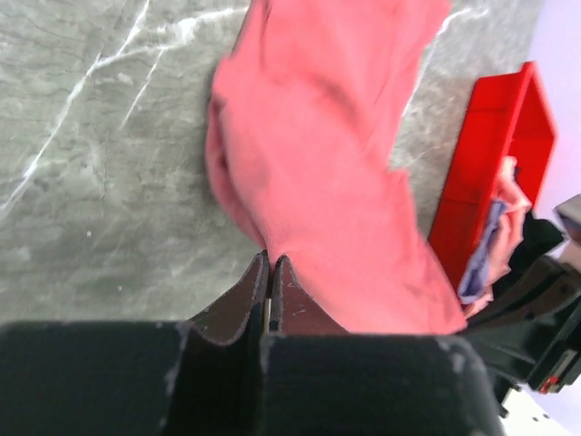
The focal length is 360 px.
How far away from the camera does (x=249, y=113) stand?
0.27 m

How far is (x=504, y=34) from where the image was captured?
1.988ft

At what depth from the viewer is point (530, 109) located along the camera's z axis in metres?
0.61

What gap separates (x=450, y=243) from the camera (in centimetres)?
52.8

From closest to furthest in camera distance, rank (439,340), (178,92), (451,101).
(439,340) < (178,92) < (451,101)

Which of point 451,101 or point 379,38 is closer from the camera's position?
point 379,38

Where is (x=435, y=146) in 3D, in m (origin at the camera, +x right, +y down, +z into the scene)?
(0.213, -0.107, 0.515)

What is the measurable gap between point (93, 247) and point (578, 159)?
82.7cm

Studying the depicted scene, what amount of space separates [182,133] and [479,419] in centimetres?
25.1

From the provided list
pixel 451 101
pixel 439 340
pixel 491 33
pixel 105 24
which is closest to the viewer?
pixel 439 340

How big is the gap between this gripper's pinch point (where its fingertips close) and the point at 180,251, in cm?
14.1

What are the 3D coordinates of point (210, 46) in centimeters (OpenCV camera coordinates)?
(-5.6, -12.3, 25.0)

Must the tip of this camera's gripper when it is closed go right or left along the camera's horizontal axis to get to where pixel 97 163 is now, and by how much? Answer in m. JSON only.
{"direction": "left", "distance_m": 0.111}

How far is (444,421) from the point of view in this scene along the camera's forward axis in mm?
28

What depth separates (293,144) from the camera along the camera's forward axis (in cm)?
30.5

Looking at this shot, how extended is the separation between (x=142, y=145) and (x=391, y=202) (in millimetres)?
286

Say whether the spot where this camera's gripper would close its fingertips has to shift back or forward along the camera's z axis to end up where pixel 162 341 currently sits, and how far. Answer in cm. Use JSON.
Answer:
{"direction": "back", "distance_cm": 11.7}

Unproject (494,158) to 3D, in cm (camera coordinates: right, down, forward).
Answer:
(29.6, -8.9, 50.8)

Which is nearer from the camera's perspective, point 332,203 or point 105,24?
point 105,24

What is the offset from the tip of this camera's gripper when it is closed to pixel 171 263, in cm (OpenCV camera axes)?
(-8.2, 1.5, 11.5)

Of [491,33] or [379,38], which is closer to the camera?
[379,38]

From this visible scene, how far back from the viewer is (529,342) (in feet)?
0.97

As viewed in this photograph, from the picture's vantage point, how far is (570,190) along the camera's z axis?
679mm

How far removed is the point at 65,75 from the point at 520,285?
0.37 meters

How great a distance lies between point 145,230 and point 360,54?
0.25 metres

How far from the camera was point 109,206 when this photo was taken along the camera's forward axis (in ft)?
0.74
